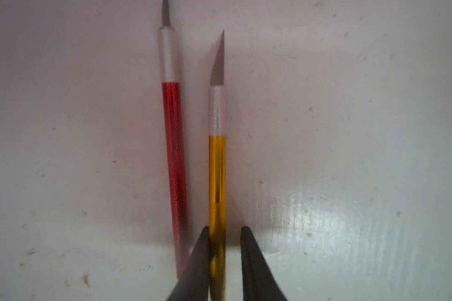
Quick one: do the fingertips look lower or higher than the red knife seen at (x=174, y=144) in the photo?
Lower.
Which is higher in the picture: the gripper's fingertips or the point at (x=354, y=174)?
The point at (x=354, y=174).
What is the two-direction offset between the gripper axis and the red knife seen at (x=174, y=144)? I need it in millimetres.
Left 23 mm; up 47 mm.
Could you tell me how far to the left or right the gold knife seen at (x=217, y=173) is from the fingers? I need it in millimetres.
Left 4 mm.
